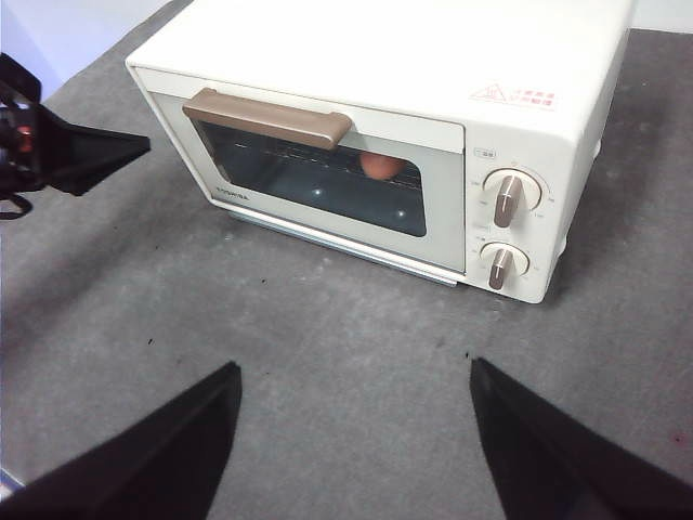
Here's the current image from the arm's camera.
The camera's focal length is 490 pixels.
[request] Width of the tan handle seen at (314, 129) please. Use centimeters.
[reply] Probably around 2.4cm.
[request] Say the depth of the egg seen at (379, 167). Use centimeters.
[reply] The camera is 40.3cm from the egg seen at (379, 167).
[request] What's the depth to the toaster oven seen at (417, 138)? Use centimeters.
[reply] 32.1cm.
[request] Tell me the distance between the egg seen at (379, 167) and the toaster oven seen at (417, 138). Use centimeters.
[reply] Looks like 8.5cm.
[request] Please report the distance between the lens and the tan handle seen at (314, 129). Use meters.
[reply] Depth: 0.329m.
